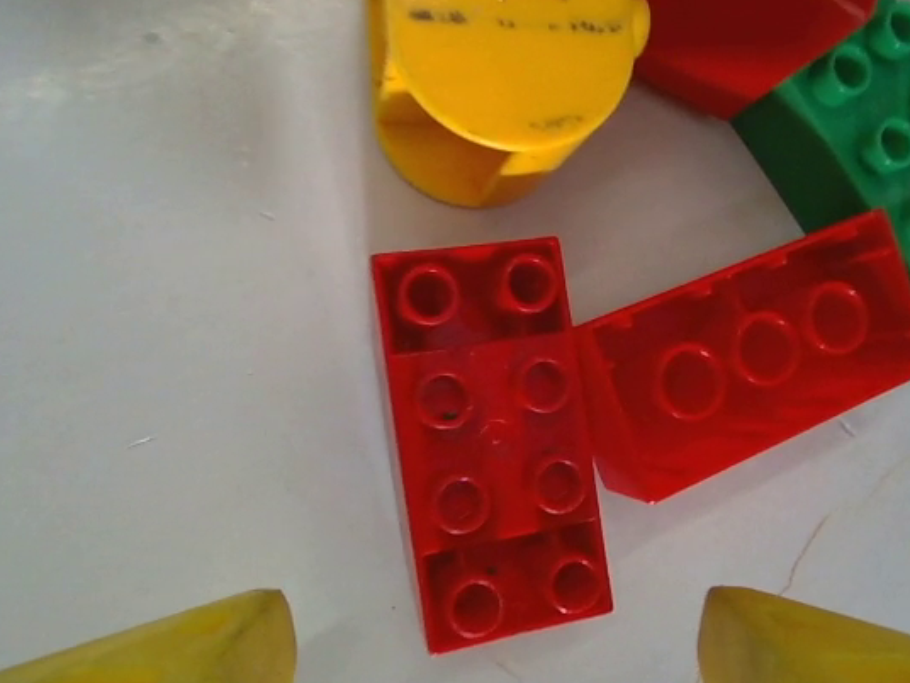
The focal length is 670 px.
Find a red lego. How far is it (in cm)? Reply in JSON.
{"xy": [712, 371], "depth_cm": 11.5}
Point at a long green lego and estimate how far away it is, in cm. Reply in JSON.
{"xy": [870, 129], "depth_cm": 12.7}
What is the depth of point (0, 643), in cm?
10.6
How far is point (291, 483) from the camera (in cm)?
11.8
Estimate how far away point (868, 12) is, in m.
0.100
